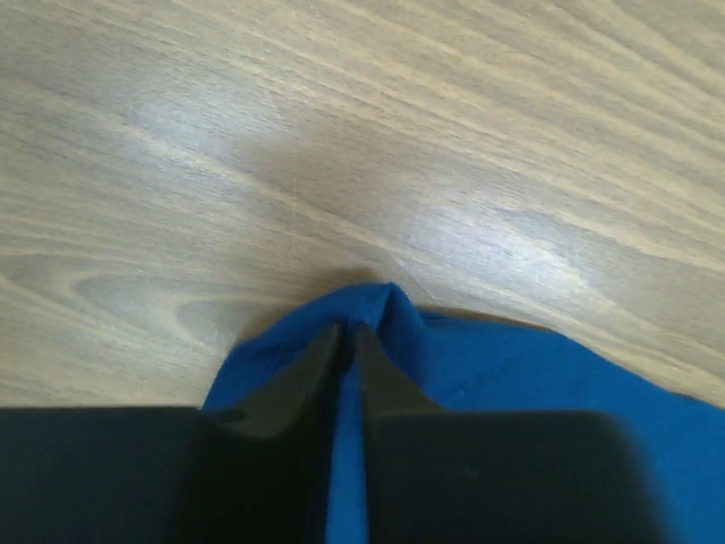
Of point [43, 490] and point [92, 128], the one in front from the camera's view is point [43, 490].
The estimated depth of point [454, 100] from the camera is 163 mm.
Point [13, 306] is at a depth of 156 mm.
